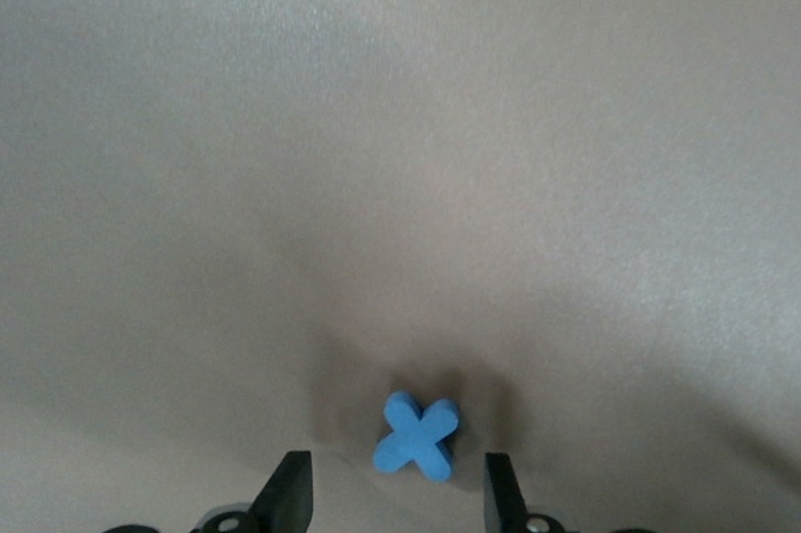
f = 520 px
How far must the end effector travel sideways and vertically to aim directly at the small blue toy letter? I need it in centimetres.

right by 0.8 cm, up by 2.6 cm

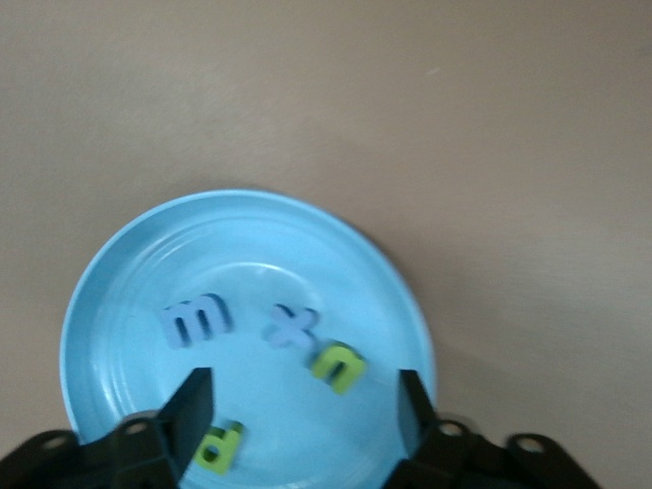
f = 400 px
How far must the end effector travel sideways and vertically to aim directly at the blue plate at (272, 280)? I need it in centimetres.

left by 2.1 cm, up by 4.0 cm

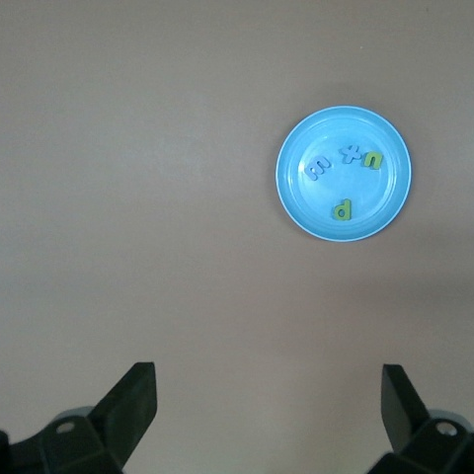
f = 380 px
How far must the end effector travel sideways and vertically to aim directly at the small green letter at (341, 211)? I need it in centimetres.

right by 8.4 cm, up by 7.0 cm

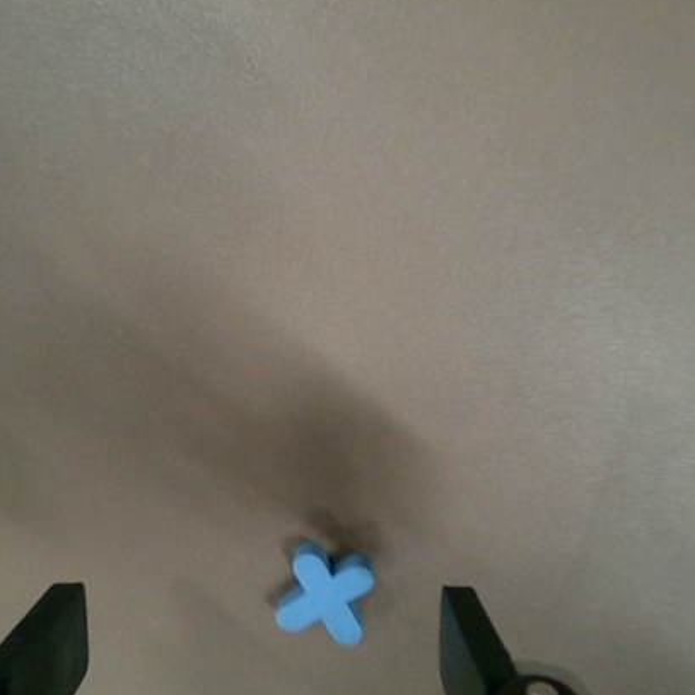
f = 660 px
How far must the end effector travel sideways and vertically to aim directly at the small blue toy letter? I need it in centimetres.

right by 1.6 cm, up by 0.4 cm

